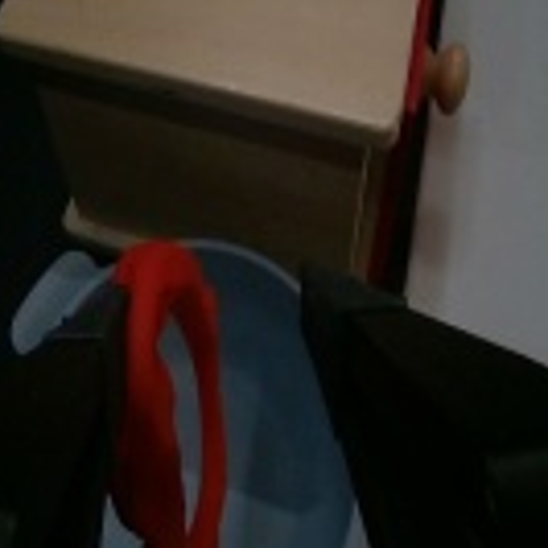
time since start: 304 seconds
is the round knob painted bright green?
no, it's wood-coloured
Point (x=269, y=72) and the blue-grey bowl seen at (x=298, y=459): distance (centimeters)? Format: JSON
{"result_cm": 11.0}
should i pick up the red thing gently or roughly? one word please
gently
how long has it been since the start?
it's been 304 seconds since the start.
Looking at this photo, is the blue-grey bowl seen at (x=298, y=459) farther from the camera than point (x=517, y=80)? Format: JSON
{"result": false}
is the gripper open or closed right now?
open
